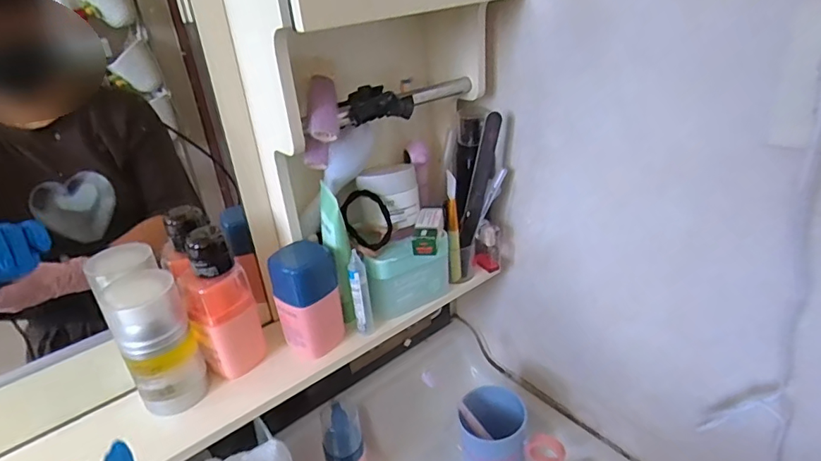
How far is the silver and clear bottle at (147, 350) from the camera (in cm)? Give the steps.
Edge pixels: (129, 274), (187, 410)
Actual span ≈ 12.9 cm
Apparent span = √((187 - 129)² + (410 - 274)²) = 148 px
Focal length ≈ 500 px
Distance from the camera = focal length × actual span / apparent span = 500 × 12.9 / 148 = 43.6 cm
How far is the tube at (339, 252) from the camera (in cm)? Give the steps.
Edge pixels: (319, 192), (354, 316)
Actual span ≈ 12.9 cm
Apparent span = √((354 - 319)² + (316 - 192)²) = 129 px
Distance from the camera = focal length × actual span / apparent span = 500 × 12.9 / 129 = 50.0 cm
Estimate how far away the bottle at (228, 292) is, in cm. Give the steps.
Edge pixels: (196, 229), (244, 374)
Actual span ≈ 14.3 cm
Apparent span = √((244 - 196)² + (374 - 229)²) = 153 px
Distance from the camera = focal length × actual span / apparent span = 500 × 14.3 / 153 = 46.7 cm
